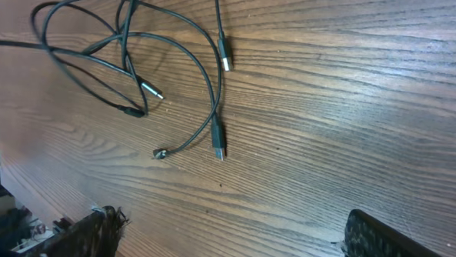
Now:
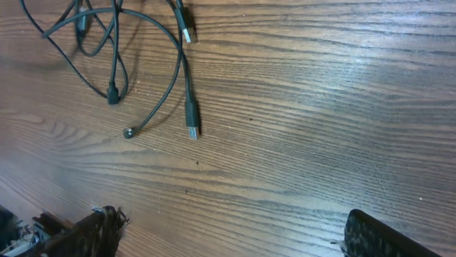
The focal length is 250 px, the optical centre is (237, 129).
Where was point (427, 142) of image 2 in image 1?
out of view
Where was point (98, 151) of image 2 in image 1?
[123, 164]
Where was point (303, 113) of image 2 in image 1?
[330, 148]
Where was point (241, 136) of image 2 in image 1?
[267, 164]
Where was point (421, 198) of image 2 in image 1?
[448, 245]
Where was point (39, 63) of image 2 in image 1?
[78, 77]
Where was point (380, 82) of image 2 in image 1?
[409, 125]
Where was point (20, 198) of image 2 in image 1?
[43, 201]
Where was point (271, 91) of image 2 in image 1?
[300, 124]
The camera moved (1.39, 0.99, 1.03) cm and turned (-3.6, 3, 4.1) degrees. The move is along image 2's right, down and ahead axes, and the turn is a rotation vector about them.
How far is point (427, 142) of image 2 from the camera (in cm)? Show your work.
Same point in image 1: out of view, so can't triangulate
Depth by eye ≈ 16.4 cm
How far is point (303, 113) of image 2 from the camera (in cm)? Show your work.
Same point in image 1: (330, 148)
Lens distortion: small
Corrected for the turn = (330, 148) rotated by (3.6, -3, -4.1) degrees = (316, 126)
Disparity in x = 316 - 303 = 13 px
Pixels from centre = 316 - 237 = 79 px
Depth = (focal length · move right - pixels from centre · move ahead) / disparity = (250 · 1.39 - 79 · 1.03) / 13 = (347.5 - 81.37) / 13 = 266.13 / 13 = 20.5 cm
